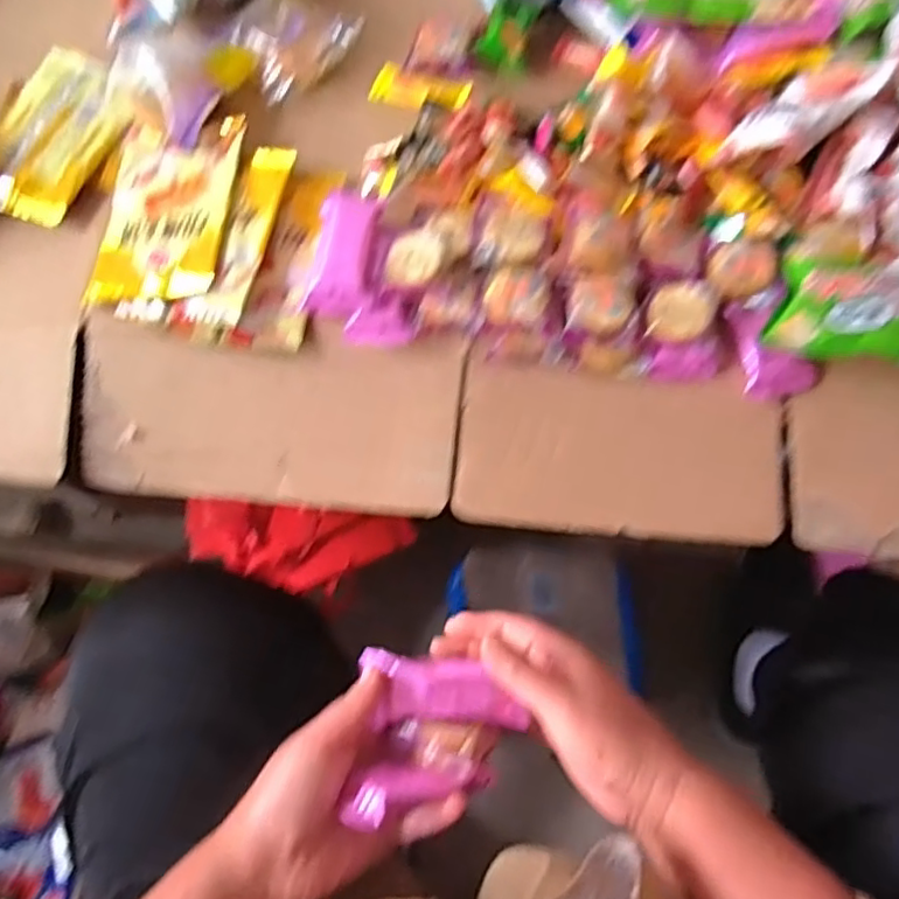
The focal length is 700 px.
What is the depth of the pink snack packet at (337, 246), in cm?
50.3
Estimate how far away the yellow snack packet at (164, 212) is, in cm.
53.7
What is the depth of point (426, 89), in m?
0.558
